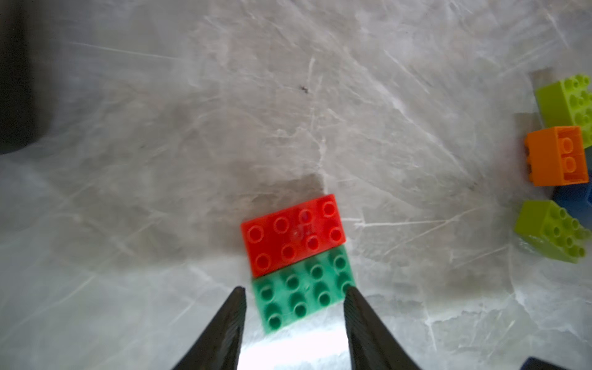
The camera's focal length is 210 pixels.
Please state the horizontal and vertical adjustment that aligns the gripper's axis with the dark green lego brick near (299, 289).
Right 3 mm, down 30 mm.
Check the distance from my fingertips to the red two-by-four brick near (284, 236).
42 mm.
